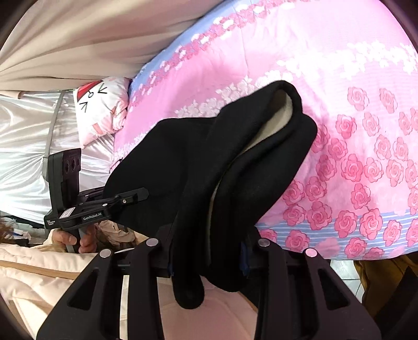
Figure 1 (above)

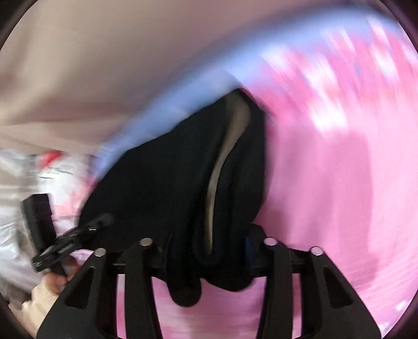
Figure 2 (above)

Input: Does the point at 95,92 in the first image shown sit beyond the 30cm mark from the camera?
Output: yes
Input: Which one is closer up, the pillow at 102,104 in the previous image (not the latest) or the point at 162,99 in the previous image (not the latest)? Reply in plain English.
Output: It looks like the point at 162,99 in the previous image (not the latest) is nearer.
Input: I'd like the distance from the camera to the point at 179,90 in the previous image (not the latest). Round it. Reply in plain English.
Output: It's roughly 47cm from the lens.
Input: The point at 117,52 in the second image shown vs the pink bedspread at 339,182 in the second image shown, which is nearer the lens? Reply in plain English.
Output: Should be the pink bedspread at 339,182 in the second image shown.
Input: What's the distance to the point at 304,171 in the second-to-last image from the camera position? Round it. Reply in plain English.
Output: Roughly 20cm from the viewpoint.
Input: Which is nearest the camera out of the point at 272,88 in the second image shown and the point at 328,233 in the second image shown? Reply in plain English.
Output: The closer one is the point at 328,233 in the second image shown.
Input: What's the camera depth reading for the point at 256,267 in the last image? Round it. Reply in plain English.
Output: Roughly 6cm from the viewpoint.
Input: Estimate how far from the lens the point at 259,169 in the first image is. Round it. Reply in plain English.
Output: I'd estimate 8cm.
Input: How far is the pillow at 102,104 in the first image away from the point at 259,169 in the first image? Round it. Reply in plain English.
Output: I'd say 104cm.
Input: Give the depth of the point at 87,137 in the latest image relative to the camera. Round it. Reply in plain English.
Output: 50cm or so.
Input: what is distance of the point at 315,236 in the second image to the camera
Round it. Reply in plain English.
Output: Around 10cm.
